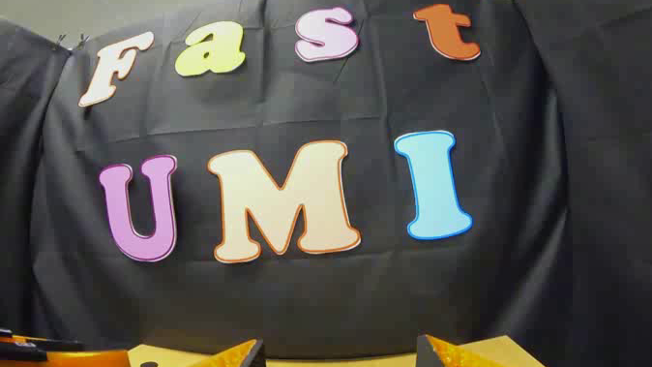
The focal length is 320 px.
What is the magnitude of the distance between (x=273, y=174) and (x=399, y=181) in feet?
1.034

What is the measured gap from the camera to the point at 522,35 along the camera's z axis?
0.860m

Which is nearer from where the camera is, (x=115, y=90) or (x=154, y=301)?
(x=154, y=301)

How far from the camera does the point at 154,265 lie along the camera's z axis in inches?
28.49

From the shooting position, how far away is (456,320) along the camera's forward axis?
0.676 metres

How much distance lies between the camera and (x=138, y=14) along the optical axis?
1.060 m

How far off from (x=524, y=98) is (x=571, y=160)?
0.852ft

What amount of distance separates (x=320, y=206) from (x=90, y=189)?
724mm

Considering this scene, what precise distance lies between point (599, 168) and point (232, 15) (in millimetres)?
1262

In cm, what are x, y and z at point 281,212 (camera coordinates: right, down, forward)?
(-10.7, 7.9, 73.9)

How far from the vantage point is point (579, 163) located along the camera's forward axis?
678mm

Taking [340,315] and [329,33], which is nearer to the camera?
[340,315]

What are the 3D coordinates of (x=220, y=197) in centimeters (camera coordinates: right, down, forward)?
(-26.9, 3.6, 75.0)

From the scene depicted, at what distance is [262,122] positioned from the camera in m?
0.809

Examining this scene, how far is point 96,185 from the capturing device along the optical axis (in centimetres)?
76.3

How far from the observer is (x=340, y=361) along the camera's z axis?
2.173ft

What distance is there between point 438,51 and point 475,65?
0.128m

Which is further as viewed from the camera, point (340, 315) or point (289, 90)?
point (289, 90)

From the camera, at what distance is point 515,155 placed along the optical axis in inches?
29.48

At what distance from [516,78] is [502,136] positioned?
26.4 cm

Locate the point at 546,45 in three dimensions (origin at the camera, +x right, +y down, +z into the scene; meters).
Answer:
(0.762, -0.582, 0.784)
